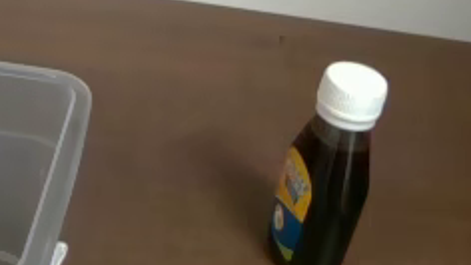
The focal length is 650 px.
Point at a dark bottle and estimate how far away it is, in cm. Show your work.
Position in the image: (324, 178)
Endpoints: (288, 159), (368, 184)
Size in the image = √((368 − 288)² + (184 − 159)²) = 84 px
True size ≈ 4.0 cm
Depth = focal length × true size / size in the image = 650 × 4.0 / 84 = 31.0 cm
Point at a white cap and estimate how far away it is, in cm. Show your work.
Position in the image: (356, 86)
Endpoints: (319, 85), (382, 106)
Size in the image = √((382 − 319)² + (106 − 85)²) = 66 px
True size ≈ 2.9 cm
Depth = focal length × true size / size in the image = 650 × 2.9 / 66 = 28.6 cm
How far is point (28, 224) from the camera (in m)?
0.31
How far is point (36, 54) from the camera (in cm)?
50.1
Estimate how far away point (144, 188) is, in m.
0.38
